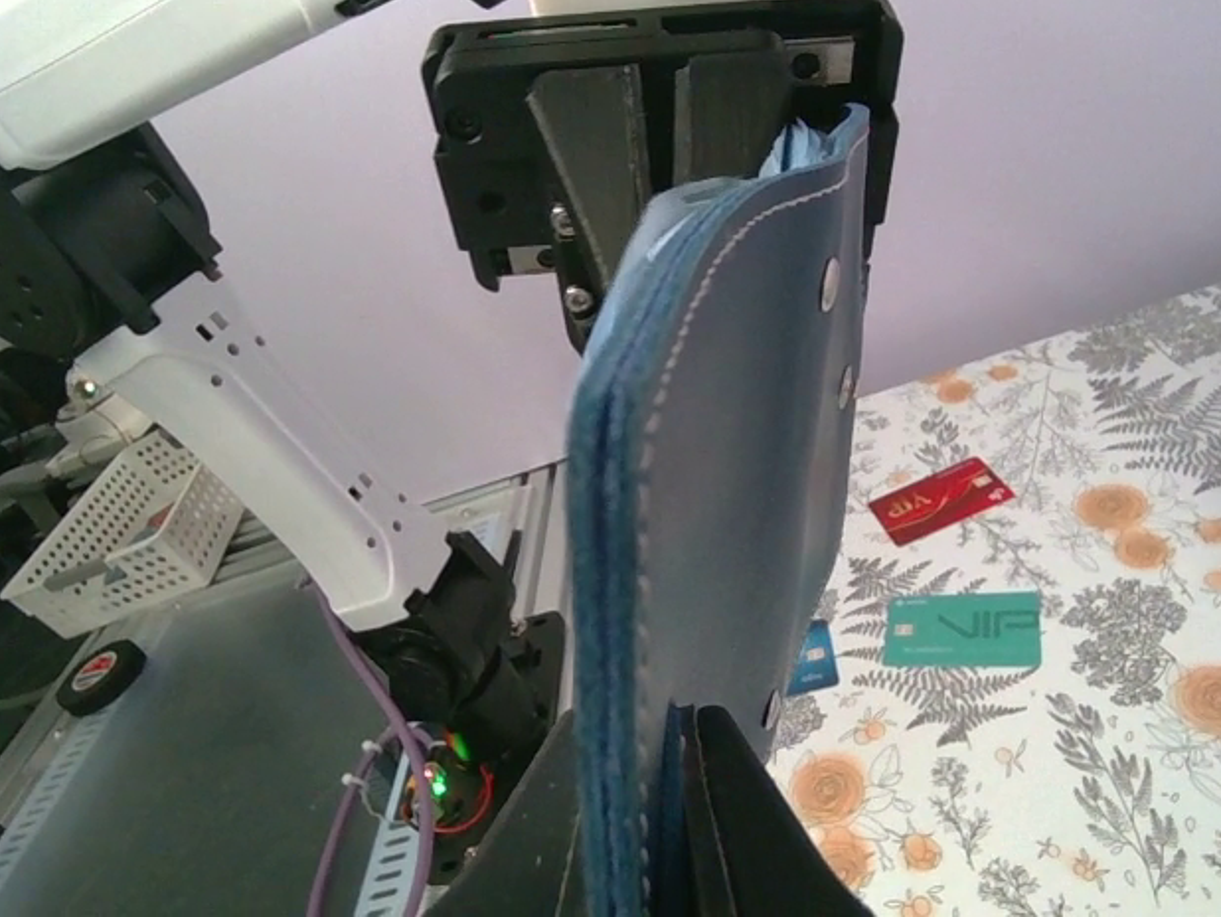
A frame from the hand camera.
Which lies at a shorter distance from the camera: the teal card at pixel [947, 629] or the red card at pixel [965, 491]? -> teal card
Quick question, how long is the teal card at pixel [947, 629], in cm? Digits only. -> 8.3
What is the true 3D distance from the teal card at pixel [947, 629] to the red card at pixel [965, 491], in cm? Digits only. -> 12.2
